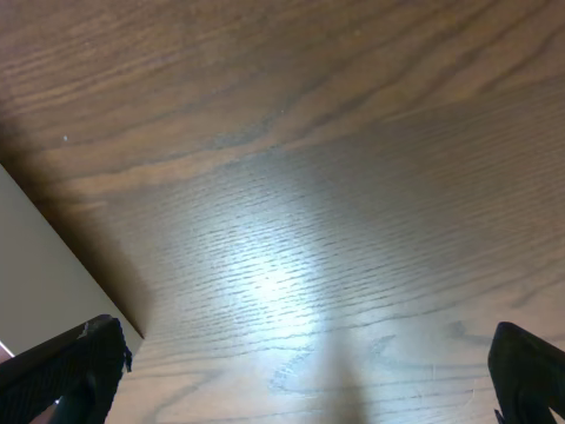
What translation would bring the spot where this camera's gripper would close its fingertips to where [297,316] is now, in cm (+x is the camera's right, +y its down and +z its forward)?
(0.8, 5.5, 23.4)

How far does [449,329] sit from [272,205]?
186mm

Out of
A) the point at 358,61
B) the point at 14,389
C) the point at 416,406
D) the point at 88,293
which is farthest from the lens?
the point at 416,406

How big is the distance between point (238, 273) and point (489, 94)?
22.8 centimetres

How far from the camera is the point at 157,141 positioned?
280 mm

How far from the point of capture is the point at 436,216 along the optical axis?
0.28 meters

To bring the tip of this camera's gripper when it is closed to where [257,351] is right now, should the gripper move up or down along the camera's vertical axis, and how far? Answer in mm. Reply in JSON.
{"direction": "down", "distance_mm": 92}

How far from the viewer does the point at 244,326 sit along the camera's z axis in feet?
1.11

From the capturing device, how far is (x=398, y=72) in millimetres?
247

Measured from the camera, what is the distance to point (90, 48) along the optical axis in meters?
0.26

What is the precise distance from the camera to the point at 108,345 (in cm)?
9.2

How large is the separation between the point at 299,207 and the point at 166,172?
103 mm

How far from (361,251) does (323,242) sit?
32mm

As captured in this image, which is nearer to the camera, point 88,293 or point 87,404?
point 87,404

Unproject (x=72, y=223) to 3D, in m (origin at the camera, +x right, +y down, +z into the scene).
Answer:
(-0.168, 0.009, 0.312)

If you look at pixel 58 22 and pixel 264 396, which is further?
pixel 264 396

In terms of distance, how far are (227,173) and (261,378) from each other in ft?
0.66

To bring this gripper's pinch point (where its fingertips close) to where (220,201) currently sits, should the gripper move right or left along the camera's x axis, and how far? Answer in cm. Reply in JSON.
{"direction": "left", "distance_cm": 5.1}

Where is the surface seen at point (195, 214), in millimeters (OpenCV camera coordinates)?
(-67, 2, 300)

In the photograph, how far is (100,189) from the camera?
29.9 cm

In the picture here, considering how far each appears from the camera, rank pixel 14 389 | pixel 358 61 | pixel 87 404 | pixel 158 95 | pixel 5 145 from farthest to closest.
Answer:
pixel 5 145, pixel 158 95, pixel 358 61, pixel 87 404, pixel 14 389

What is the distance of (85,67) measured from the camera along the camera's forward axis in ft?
0.87

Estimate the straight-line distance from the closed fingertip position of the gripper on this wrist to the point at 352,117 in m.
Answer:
0.20

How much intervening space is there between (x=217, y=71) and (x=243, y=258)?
14.3cm

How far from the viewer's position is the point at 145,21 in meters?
0.25

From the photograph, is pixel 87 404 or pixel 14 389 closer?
pixel 14 389

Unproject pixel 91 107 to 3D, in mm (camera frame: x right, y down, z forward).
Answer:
(-135, -74, 275)
